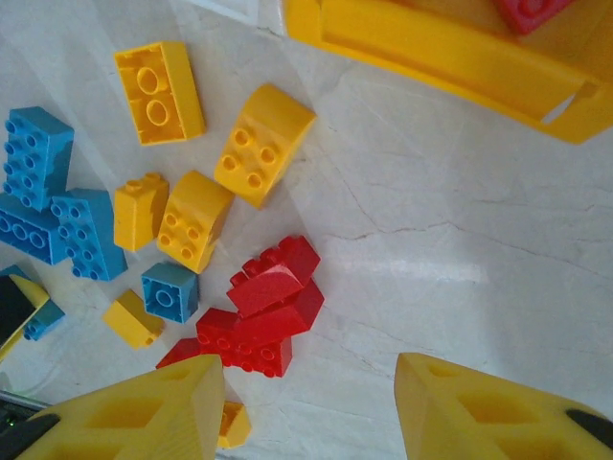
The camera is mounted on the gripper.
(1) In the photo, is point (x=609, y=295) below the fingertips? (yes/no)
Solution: No.
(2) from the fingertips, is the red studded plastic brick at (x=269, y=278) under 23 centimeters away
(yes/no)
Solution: Yes.
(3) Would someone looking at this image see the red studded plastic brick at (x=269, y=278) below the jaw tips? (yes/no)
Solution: No.
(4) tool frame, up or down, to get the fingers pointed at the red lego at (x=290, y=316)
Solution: down
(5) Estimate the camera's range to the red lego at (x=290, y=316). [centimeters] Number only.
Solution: 21.2
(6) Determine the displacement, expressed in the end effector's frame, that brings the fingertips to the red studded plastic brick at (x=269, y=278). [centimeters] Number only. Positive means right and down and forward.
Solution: [-2.0, 4.1, 10.5]
